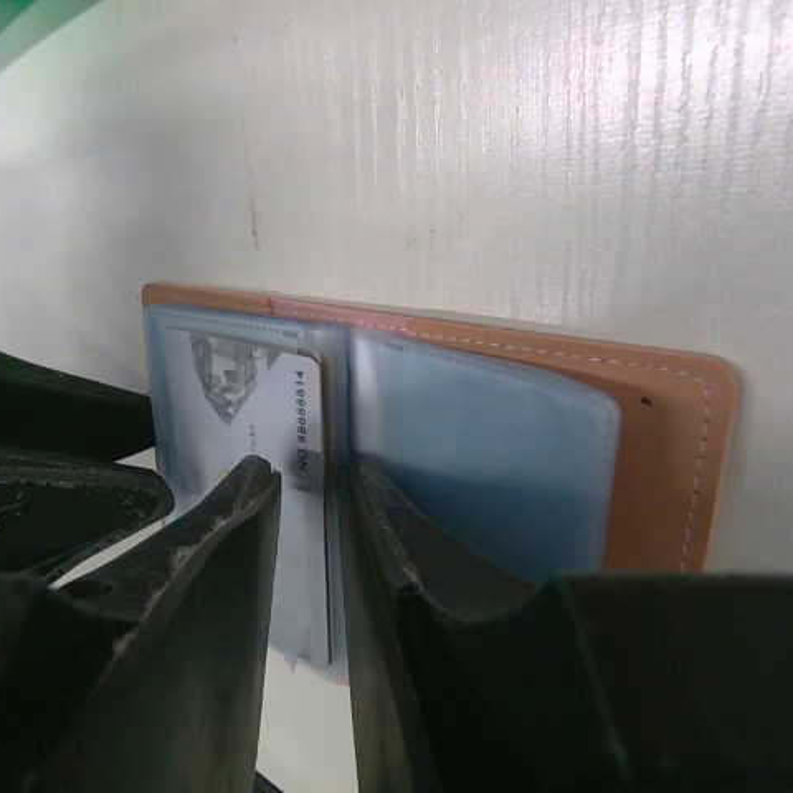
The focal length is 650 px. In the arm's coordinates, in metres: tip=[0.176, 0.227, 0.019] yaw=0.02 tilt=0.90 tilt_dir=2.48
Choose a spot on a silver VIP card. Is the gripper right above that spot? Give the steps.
Silver VIP card: pixel (245, 397)
Spot straight below the gripper: (322, 470)
Gap right in the picture ≈ -0.025 m
Gap up in the picture ≈ 0.011 m
Picture right, in the arm's axes = (cos(yaw), sin(yaw)) = (cos(0.02), sin(0.02)) = (1.000, 0.020)
Picture up, in the arm's axes = (-sin(yaw), cos(yaw)) = (-0.020, 1.000)
Move = gap right * picture right + gap up * picture up = -0.025 * (1.000, 0.020) + 0.011 * (-0.020, 1.000) = (-0.025, 0.010) m
Target = tip + move = (0.176, 0.227) + (-0.025, 0.010) = (0.151, 0.237) m
Length of the move = sqrt((-0.025)^2 + 0.010^2) = 0.027 m
Lined up (within 0.02 m)? 0.027 >= 0.02, so no
